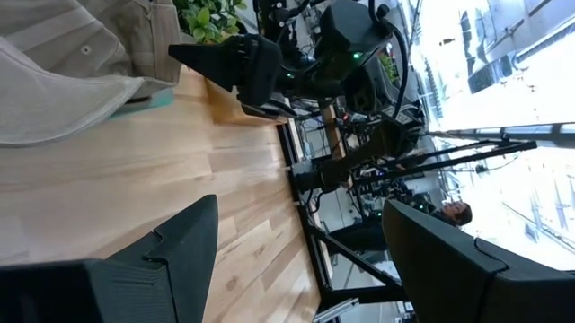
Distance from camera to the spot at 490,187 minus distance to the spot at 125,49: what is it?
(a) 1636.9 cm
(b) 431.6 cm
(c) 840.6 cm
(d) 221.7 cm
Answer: b
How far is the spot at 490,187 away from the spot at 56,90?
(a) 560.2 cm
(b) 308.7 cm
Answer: a
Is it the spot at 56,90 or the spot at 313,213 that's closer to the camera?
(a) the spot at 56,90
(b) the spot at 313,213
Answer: a
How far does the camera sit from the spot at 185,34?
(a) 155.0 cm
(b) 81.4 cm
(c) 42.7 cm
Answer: c
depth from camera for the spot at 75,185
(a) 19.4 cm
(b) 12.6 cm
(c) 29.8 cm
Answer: c
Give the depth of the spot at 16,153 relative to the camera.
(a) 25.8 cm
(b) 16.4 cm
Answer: a
